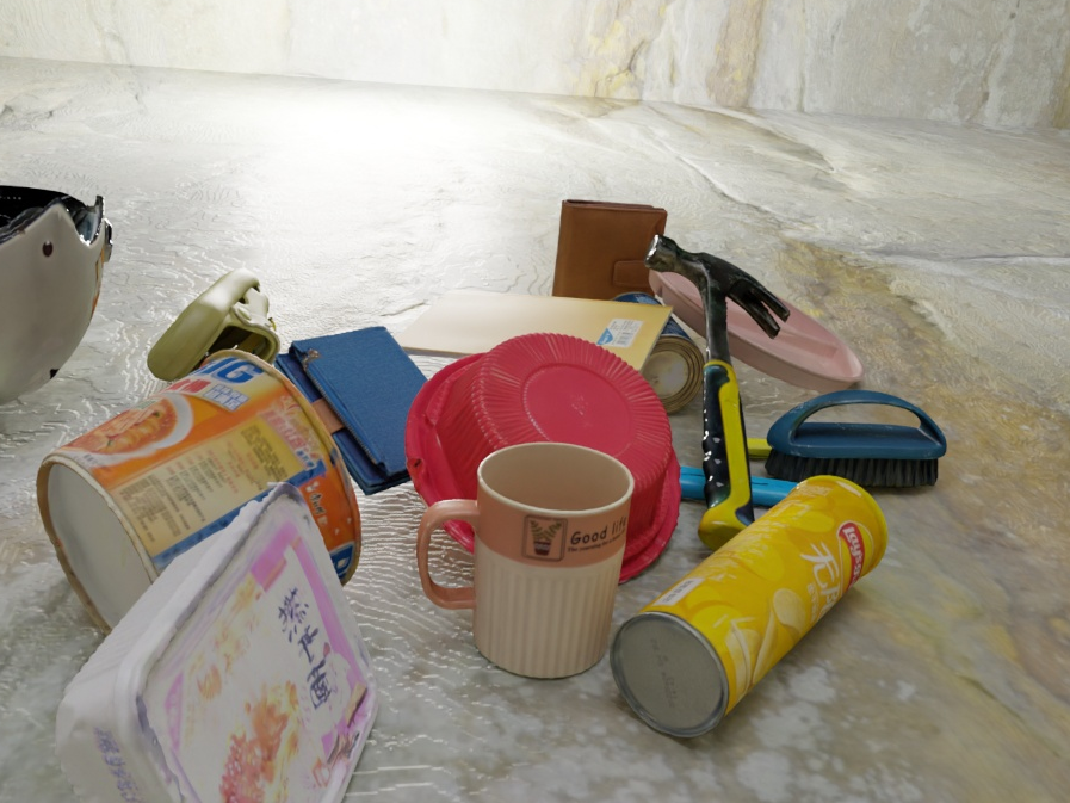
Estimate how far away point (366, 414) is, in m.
0.787
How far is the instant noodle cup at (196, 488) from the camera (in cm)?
58.7
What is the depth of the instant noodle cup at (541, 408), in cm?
70.6
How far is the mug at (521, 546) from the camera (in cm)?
60.2
